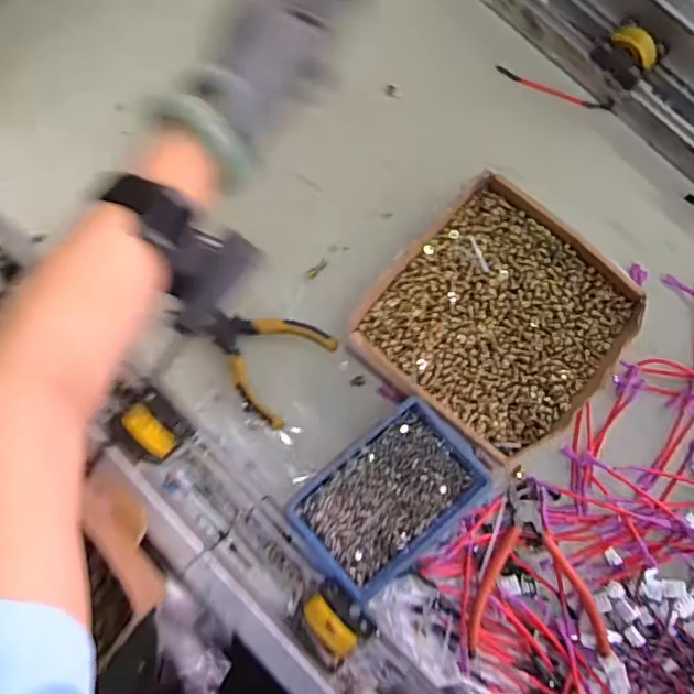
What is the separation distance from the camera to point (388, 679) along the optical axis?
484 mm

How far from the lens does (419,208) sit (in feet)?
2.067

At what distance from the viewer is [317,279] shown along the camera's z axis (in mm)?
589

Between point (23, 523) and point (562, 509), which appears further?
point (562, 509)

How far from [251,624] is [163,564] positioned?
0.256ft

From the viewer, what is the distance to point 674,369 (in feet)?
1.864

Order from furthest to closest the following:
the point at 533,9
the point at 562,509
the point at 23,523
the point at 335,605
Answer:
the point at 533,9, the point at 562,509, the point at 335,605, the point at 23,523

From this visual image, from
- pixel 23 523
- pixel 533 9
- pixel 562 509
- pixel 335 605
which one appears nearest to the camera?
pixel 23 523

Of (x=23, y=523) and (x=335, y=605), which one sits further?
(x=335, y=605)

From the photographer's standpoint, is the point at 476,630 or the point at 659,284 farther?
the point at 659,284

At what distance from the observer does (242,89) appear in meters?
0.367

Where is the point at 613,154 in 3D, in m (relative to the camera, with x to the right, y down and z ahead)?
(0.270, -0.195, 0.631)

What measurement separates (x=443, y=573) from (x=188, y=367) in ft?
0.926

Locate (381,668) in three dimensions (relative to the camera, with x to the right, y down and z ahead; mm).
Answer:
(27, 251, 486)

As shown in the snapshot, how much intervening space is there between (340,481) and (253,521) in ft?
0.262

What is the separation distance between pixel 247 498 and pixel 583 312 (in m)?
0.335

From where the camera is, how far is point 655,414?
0.565 meters

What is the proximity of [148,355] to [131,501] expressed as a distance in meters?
0.135

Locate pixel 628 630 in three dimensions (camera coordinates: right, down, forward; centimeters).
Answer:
(23.3, 23.4, 51.4)

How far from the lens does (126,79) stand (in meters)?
0.637

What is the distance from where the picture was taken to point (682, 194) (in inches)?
23.98

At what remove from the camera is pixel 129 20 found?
0.648m

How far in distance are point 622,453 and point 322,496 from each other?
0.901ft
